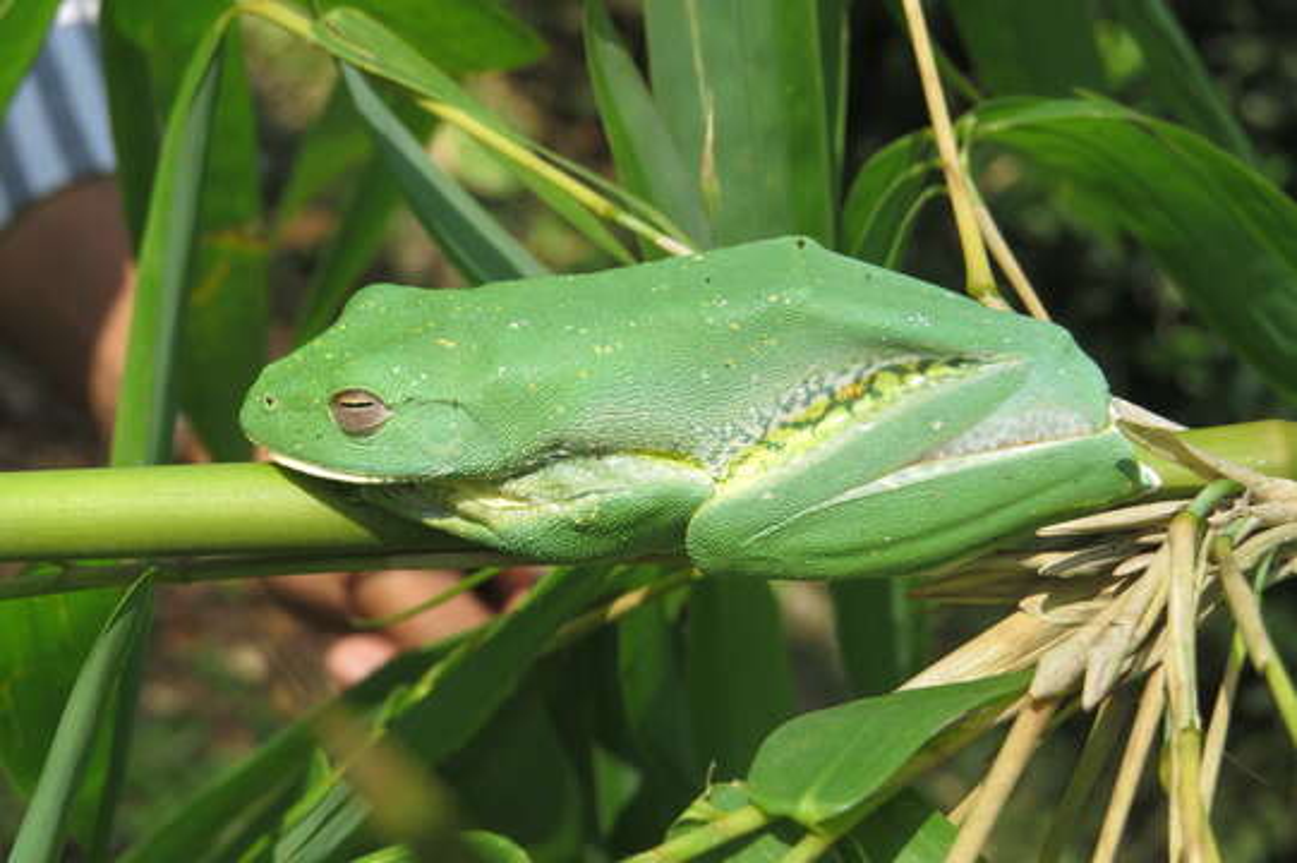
checking depth order, the spot at [996, 8] or the spot at [706, 125] nearer the camera?
A: the spot at [706, 125]
B: the spot at [996, 8]
A: the spot at [706, 125]
What's the z-distance of the green leaf at [166, 264] from the camera?
A: 118 mm
B: 231 mm
B: 231 mm
Please report the distance between the lens and the spot at [1022, 516].
A: 71 mm
B: 382 mm
C: 125 mm
D: 219 mm
D: 219 mm
